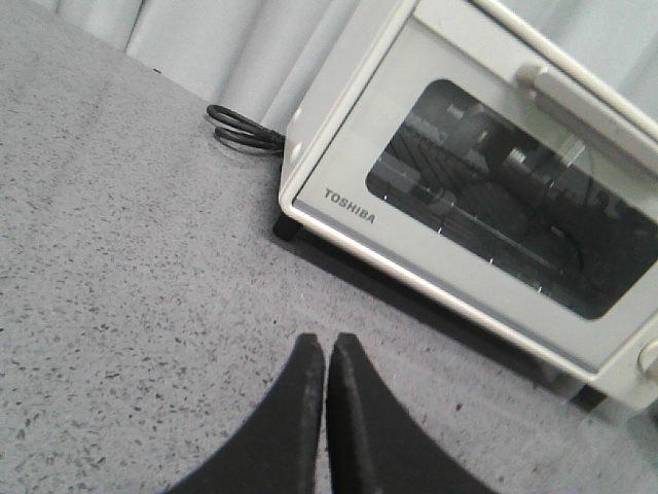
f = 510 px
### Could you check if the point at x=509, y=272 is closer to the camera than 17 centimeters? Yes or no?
No.

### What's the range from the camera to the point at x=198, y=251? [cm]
30.3 centimeters.

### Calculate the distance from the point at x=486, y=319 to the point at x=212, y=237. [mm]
207 millimeters.

